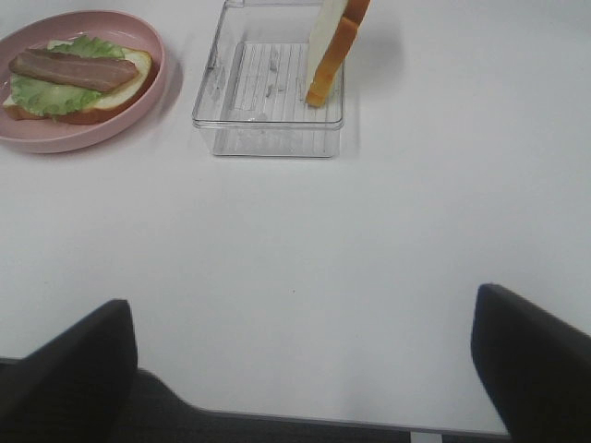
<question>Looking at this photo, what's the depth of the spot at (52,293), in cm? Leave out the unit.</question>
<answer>35.8</answer>
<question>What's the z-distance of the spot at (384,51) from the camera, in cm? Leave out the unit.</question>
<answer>49.8</answer>
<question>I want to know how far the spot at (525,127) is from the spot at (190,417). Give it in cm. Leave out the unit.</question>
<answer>36.6</answer>
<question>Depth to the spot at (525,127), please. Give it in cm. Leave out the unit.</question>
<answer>42.1</answer>
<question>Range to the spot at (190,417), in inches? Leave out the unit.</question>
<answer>11.8</answer>
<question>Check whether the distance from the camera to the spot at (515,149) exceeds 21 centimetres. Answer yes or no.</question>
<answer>yes</answer>
